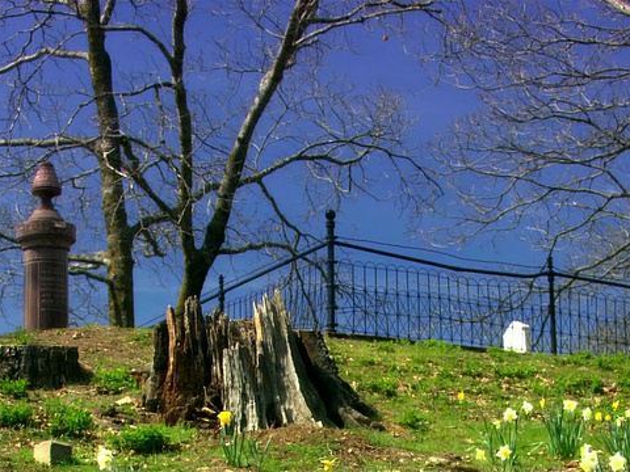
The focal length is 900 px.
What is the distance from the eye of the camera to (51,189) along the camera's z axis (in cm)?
1354

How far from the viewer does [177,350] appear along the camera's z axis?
8.54 meters

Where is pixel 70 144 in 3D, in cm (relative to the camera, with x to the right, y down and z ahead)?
(-374, -139, 1377)

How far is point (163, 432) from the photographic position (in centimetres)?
735

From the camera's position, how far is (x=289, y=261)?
15068 millimetres

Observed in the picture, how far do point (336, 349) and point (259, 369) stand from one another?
165 inches

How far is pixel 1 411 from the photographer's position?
26.0 feet

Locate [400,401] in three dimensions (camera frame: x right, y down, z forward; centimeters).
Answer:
(94, 182, 993)

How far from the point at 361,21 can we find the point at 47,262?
20.0 ft

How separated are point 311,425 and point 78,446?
6.40 ft

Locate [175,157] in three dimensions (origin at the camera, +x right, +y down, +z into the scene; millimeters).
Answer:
(-2076, -1160, 13399)

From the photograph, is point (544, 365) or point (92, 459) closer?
point (92, 459)

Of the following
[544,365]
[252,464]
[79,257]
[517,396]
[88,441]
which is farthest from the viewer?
[79,257]

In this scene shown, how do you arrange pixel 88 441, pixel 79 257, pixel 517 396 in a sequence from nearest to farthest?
1. pixel 88 441
2. pixel 517 396
3. pixel 79 257

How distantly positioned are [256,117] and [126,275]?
3329 millimetres

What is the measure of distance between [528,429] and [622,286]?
9.22m

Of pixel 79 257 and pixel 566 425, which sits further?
pixel 79 257

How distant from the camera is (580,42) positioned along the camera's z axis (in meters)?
16.3

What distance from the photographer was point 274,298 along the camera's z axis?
8732 mm

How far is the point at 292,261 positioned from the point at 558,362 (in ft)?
15.3

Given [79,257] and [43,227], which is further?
[79,257]

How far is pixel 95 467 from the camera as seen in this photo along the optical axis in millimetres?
6586

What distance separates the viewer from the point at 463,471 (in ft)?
22.5
